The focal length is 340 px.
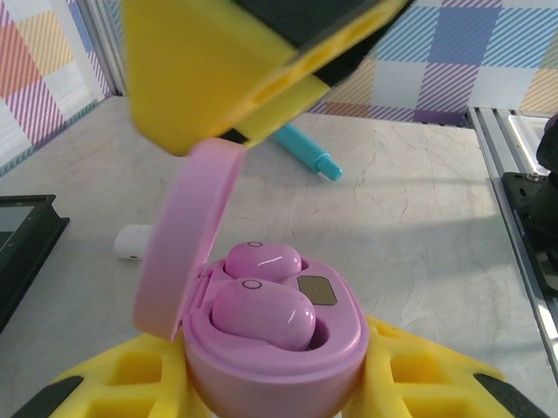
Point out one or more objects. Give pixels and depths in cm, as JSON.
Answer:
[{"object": "lilac pebble-shaped plastic charging case", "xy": [292, 370], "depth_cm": 5.6}]

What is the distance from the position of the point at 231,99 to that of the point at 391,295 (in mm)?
323

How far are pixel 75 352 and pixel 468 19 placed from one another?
703 mm

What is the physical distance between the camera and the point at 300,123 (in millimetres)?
607

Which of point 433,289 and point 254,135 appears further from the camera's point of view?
point 433,289

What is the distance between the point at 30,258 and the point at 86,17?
0.537 m

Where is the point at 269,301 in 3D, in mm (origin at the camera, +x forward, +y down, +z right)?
(64, 17, -1)

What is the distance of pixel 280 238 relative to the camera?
1.330ft

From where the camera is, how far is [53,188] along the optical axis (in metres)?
0.493

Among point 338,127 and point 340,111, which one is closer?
point 338,127

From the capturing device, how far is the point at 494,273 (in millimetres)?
357

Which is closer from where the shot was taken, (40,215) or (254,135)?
(254,135)

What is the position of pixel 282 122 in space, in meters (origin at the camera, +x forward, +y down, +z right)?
(0.140, -0.036, 0.004)

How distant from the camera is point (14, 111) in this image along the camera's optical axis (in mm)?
562

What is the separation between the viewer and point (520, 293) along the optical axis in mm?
339

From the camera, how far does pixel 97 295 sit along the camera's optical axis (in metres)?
0.354

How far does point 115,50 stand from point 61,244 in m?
0.501

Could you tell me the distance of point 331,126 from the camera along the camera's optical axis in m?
0.595
